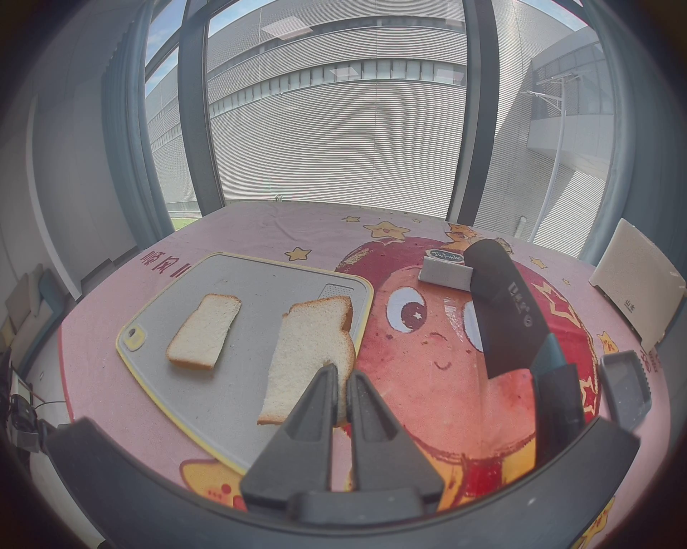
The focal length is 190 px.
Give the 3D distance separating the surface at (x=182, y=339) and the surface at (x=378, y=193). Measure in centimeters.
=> About 80.8 cm.
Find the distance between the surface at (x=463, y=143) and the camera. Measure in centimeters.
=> About 50.6 cm.
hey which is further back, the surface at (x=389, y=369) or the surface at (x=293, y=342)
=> The surface at (x=389, y=369).
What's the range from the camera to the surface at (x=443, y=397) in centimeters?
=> About 11.0 cm.
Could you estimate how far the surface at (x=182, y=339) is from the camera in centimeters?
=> About 12.6 cm.
